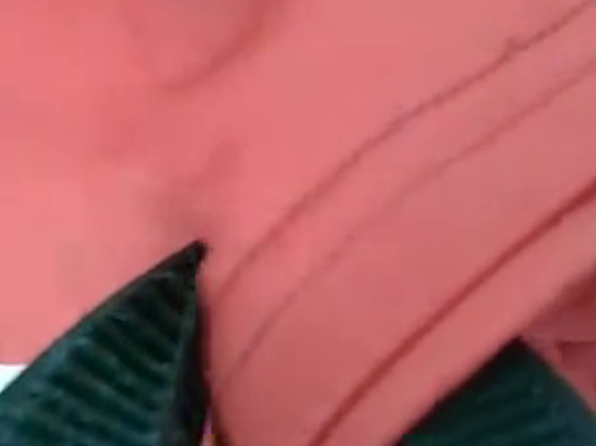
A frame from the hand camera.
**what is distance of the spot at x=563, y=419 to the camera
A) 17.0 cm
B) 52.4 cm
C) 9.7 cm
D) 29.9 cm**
C)

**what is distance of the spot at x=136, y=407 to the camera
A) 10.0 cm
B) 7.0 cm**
A)

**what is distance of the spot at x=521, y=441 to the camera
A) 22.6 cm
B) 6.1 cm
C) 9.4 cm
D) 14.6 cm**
C)

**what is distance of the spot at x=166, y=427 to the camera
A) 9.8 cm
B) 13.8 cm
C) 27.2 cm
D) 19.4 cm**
A)

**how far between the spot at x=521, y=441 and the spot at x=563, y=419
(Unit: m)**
0.006 m.

